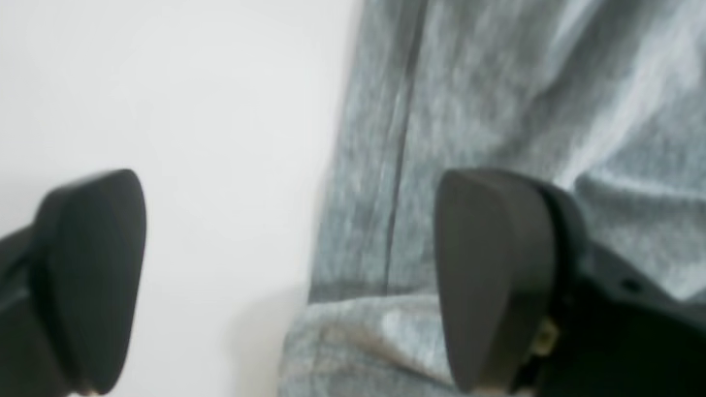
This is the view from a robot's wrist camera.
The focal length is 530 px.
The surface at [632, 203] sits 0.208 m from the camera.
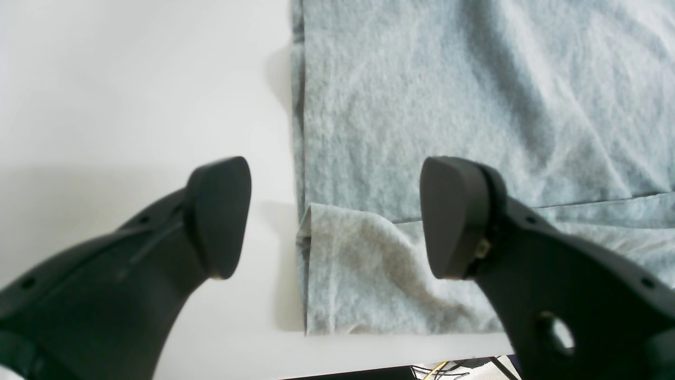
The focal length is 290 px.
The surface at [225, 44] sits 0.220 m from the camera.
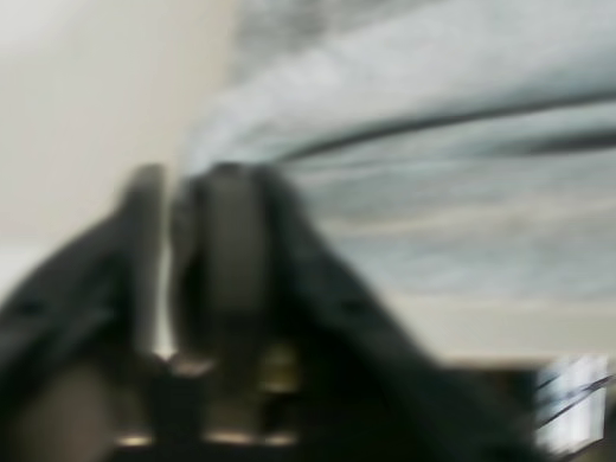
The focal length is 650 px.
The surface at [56, 20] sits 0.198 m from the camera.
